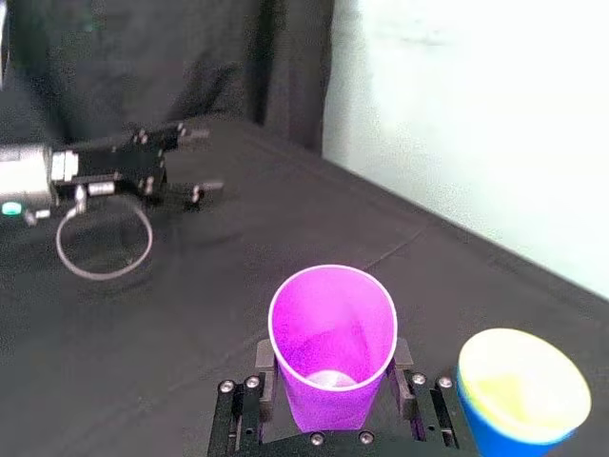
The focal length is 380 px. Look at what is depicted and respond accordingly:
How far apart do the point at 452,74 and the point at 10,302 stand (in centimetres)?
74.9

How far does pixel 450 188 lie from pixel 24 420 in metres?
0.756

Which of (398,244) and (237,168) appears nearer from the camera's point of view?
(398,244)

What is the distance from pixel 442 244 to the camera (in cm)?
45.7

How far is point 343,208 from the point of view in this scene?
0.524 m

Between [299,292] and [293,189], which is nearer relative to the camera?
[299,292]

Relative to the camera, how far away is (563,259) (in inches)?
25.53

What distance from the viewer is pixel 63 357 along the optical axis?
32.5 cm

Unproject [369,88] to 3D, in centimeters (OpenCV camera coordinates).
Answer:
(14.2, -33.8, 86.2)

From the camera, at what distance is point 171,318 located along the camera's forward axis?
0.363 metres

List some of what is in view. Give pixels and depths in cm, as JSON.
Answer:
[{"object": "blue cup", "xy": [481, 432], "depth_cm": 20.5}]

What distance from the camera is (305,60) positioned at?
0.803 metres

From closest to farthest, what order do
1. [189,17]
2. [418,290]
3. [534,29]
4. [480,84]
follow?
1. [418,290]
2. [534,29]
3. [480,84]
4. [189,17]

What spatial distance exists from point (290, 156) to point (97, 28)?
0.427 m

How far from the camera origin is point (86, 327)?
1.154ft

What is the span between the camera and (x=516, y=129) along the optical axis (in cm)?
63.5

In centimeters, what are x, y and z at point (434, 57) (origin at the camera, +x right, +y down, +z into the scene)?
(24.1, -33.7, 70.9)

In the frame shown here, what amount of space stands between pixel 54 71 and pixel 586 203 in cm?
94.8
